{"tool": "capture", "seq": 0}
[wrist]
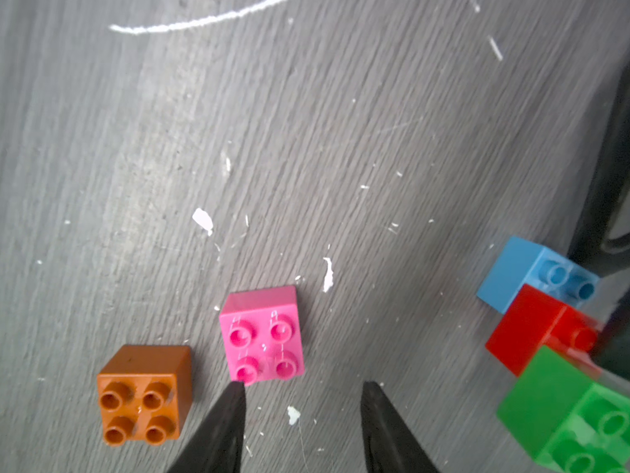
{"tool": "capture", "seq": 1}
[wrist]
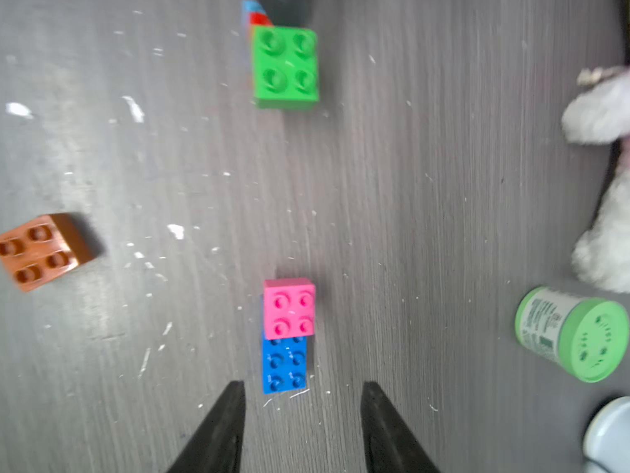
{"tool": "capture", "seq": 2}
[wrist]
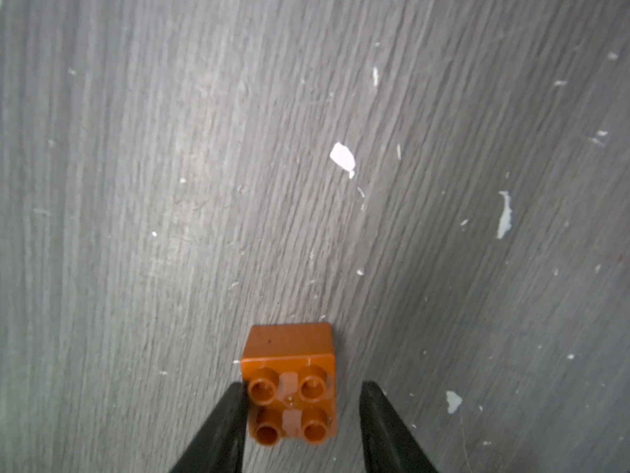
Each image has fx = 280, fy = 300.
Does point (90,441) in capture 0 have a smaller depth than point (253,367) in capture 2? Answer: No.
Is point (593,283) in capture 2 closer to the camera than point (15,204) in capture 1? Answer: Yes.
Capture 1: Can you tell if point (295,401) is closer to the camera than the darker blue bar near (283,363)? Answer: No.
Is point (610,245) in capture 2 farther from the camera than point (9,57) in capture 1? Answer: No.
